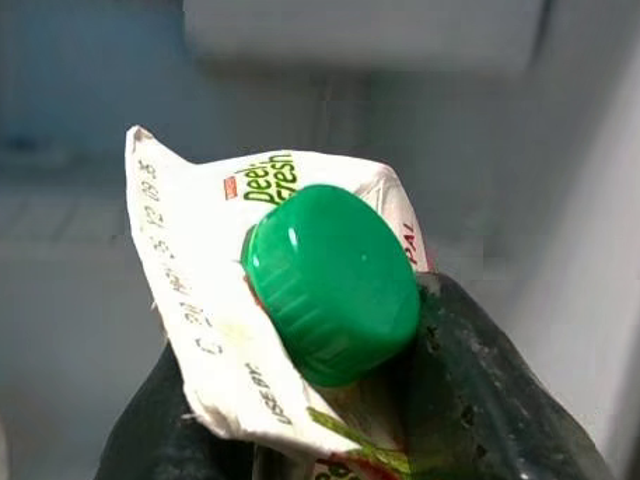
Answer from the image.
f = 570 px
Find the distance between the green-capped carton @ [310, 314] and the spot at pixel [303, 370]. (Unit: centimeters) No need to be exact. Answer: Roughly 1 centimeter.
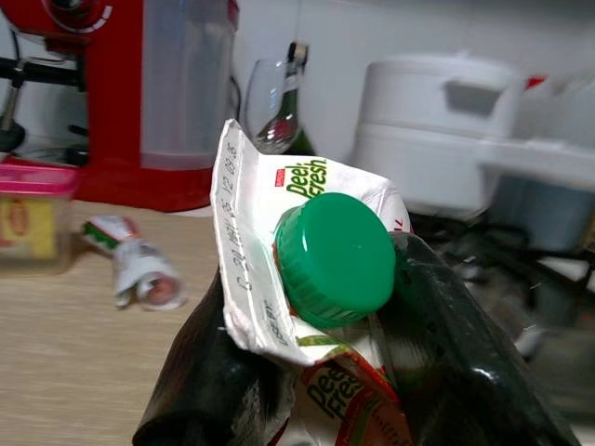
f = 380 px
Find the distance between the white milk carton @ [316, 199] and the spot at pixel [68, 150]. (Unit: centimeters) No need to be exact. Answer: Roughly 49 centimeters.
